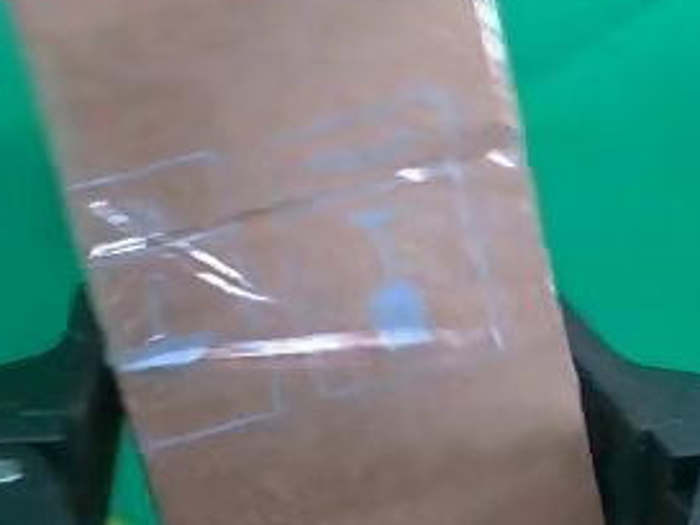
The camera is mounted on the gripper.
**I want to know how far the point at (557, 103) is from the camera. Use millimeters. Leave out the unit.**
395

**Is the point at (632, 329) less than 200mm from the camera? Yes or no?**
no

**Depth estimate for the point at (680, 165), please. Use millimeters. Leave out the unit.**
411

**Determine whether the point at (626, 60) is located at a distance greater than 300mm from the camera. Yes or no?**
yes

